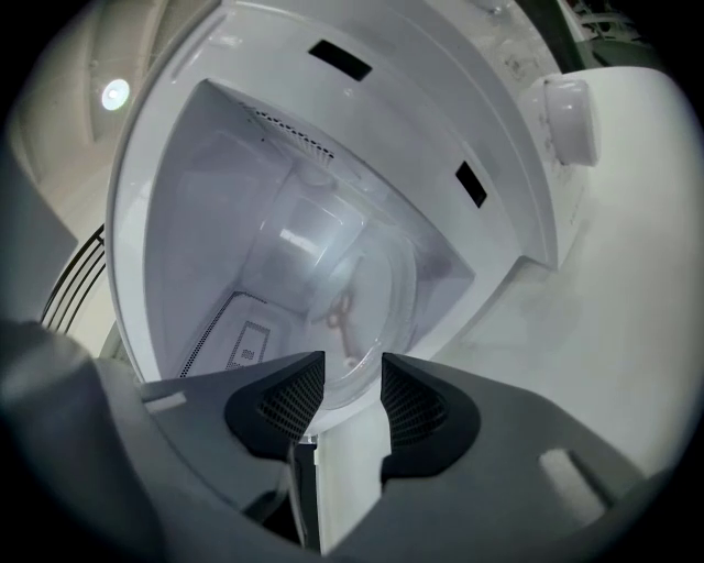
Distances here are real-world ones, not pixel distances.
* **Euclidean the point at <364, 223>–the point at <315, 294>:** 0.189 m
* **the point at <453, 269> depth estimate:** 0.109 m
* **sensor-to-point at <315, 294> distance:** 0.375 m
